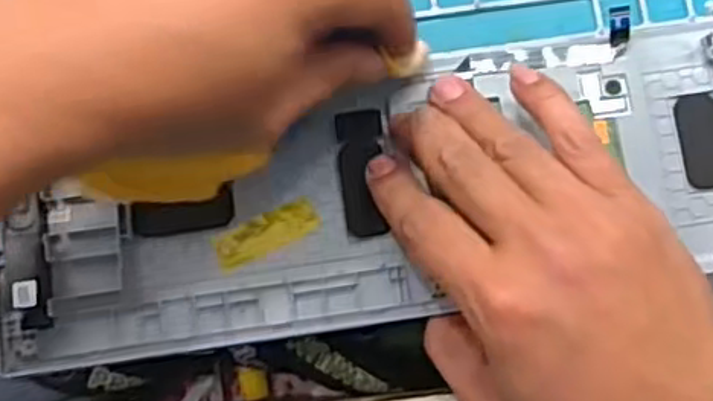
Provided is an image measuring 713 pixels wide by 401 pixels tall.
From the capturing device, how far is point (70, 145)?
25.8 cm

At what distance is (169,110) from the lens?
263 millimetres

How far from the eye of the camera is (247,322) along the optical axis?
14.54 inches

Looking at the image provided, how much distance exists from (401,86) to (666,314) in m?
0.147

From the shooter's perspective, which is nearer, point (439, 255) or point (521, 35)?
point (439, 255)

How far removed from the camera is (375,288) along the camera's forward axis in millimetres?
366

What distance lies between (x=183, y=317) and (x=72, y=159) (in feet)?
0.407

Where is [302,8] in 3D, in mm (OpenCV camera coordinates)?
(-16, -58, 267)

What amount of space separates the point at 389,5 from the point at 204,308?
0.148m

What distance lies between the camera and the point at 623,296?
0.291 meters

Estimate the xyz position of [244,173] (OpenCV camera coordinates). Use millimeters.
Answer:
(-45, -12, 371)

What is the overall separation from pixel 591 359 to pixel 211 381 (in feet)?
0.755

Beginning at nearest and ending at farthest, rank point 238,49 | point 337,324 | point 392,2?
point 238,49 < point 392,2 < point 337,324

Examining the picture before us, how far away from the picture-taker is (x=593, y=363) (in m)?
0.286

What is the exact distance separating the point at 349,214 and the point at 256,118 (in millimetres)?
95

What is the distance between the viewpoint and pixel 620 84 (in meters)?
0.369

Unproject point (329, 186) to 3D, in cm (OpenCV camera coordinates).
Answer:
(-1.0, -0.6, 37.3)

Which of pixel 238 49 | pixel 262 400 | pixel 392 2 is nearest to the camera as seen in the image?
pixel 238 49

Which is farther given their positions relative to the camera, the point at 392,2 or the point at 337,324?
the point at 337,324

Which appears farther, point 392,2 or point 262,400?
point 262,400

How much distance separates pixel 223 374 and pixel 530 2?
242mm

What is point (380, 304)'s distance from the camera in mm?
366

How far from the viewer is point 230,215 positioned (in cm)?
37.4
